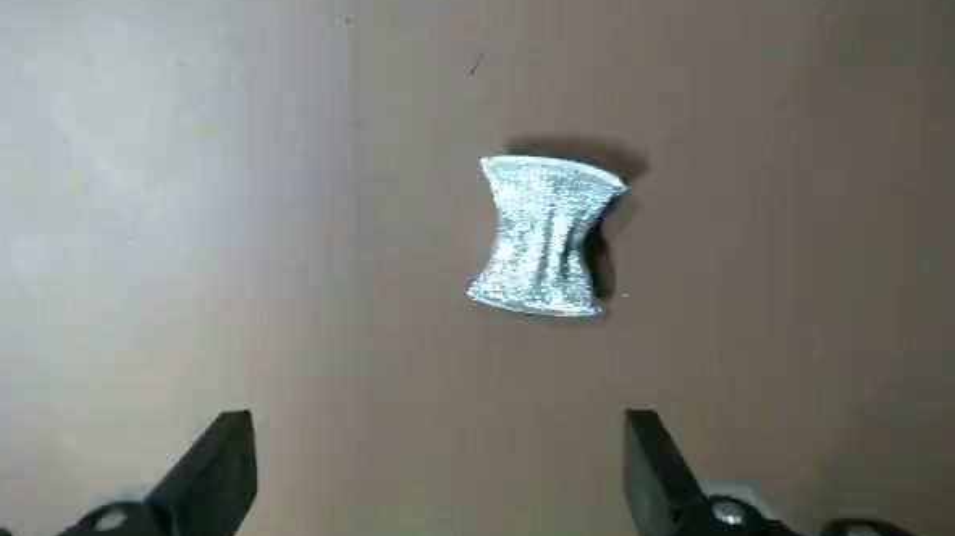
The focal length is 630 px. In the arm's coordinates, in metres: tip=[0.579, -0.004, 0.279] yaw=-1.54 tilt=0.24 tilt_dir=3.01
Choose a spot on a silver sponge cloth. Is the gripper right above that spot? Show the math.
Silver sponge cloth: at (550, 199)
Going straight down, the gripper lands at: (483, 136)
Gap right in the picture ≈ 0.043 m
Gap up in the picture ≈ -0.034 m
Picture right, in the arm's axes = (cos(yaw), sin(yaw)) = (cos(-1.54), sin(-1.54)) = (0.031, -1.000)
Picture up, in the arm's axes = (-sin(yaw), cos(yaw)) = (1.000, 0.031)
Move = gap right * picture right + gap up * picture up = 0.043 * (0.031, -1.000) + (-0.034) * (1.000, 0.031) = (-0.033, -0.044) m
Goal = tip + move = (0.579, -0.004) + (-0.033, -0.044) = (0.546, -0.048) m
Length of the move = sqrt((-0.033)^2 + (-0.044)^2) = 0.055 m
Lined up (within 0.02 m)? 0.055 >= 0.02, so no
